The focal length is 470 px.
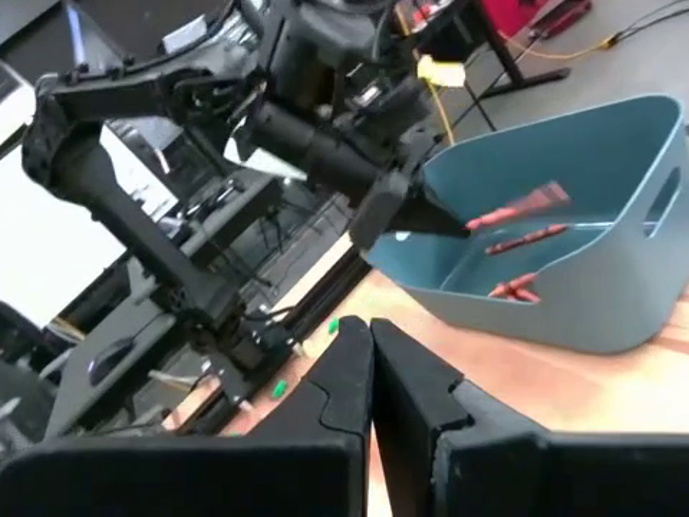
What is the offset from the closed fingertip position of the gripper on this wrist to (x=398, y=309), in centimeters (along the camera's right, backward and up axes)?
(6.0, -48.1, -4.6)

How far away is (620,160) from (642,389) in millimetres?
202

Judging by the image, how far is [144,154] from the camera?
10.401 ft

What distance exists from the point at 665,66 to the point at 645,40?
0.428 metres

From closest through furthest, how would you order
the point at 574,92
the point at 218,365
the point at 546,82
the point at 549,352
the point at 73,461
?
1. the point at 73,461
2. the point at 549,352
3. the point at 218,365
4. the point at 574,92
5. the point at 546,82

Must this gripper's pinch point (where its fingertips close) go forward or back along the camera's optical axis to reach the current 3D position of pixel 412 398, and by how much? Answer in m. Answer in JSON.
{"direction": "back", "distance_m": 0.040}

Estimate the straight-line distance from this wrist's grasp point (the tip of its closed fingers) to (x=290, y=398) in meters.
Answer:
0.045

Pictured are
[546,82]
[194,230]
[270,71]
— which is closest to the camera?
[270,71]

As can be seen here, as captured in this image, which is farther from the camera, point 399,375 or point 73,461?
point 399,375

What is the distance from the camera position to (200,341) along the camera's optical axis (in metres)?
0.630

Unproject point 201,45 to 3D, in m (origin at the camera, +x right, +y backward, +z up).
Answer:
(-0.127, -0.405, 0.188)

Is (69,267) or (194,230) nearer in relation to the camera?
(194,230)

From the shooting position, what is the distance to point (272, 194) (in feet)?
3.521

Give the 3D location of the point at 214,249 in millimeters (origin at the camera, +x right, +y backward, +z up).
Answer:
(-294, -1041, 21)

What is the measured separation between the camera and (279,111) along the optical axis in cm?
36.2

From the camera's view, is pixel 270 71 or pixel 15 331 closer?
pixel 270 71

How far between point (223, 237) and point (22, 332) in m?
2.912

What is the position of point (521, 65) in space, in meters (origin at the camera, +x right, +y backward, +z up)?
(1.327, -3.519, 1.450)

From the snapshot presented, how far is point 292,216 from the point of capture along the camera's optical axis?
3.590 m

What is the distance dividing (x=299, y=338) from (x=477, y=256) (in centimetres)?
28.3

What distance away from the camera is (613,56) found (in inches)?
105.90

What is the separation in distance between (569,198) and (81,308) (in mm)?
3356

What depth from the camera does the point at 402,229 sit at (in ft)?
1.321

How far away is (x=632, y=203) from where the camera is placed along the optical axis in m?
0.287

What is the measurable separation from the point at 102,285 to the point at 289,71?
10.784ft

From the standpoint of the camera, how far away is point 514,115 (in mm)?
2982

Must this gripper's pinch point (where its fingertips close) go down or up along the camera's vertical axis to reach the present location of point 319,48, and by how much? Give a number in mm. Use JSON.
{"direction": "up", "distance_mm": 164}
